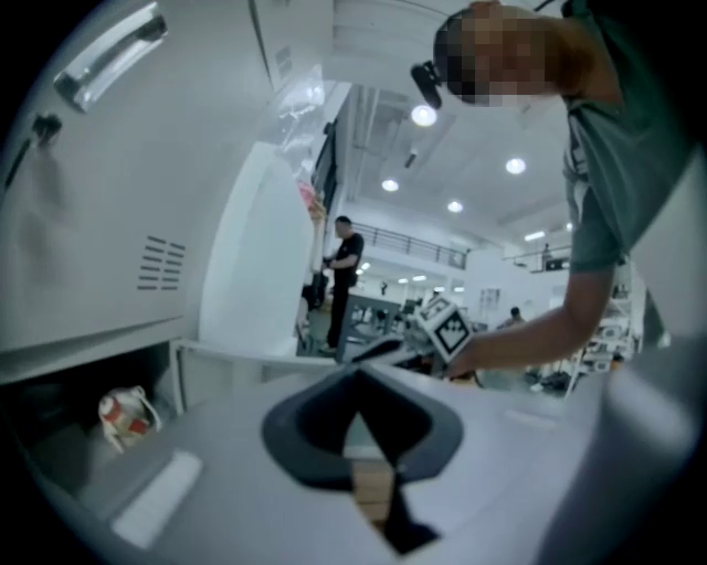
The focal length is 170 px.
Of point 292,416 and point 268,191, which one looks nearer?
point 292,416

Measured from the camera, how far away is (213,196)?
187 millimetres

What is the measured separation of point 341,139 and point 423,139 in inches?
78.87

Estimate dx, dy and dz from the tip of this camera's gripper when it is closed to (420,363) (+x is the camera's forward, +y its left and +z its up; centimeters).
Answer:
(12.1, -9.3, -7.3)

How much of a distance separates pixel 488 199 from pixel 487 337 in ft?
19.593

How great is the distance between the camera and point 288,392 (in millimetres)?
61

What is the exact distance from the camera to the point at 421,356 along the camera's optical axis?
226 millimetres

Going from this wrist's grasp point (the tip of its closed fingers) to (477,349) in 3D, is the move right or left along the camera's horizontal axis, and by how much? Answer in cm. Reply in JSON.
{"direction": "right", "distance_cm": 19.9}

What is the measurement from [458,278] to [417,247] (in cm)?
177.6

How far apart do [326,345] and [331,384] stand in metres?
2.037

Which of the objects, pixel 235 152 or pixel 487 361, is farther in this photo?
pixel 487 361

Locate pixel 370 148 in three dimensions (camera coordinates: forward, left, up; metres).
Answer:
(3.860, -0.445, 3.693)

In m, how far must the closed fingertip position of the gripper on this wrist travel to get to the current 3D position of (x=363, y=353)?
0.166

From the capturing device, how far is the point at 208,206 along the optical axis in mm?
183

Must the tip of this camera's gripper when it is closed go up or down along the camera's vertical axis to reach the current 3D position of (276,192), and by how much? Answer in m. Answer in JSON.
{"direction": "up", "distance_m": 0.282}

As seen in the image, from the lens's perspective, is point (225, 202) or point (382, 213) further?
point (382, 213)

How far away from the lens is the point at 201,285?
20.7 centimetres

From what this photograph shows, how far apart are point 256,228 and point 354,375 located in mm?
365

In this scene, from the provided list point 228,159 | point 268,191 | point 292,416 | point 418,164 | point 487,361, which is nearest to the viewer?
point 292,416

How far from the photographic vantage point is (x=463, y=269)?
509.2cm

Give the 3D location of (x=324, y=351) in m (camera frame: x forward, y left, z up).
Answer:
(1.884, 0.361, -0.835)

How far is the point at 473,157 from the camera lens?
298.7 cm

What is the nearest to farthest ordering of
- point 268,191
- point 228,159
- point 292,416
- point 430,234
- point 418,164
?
point 292,416 < point 228,159 < point 268,191 < point 418,164 < point 430,234

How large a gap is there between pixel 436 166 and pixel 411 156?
78.6cm

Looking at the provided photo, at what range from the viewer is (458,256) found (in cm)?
515.5

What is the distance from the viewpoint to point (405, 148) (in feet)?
11.670

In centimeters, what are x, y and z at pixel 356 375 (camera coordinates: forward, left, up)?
(9.9, -0.1, -6.1)
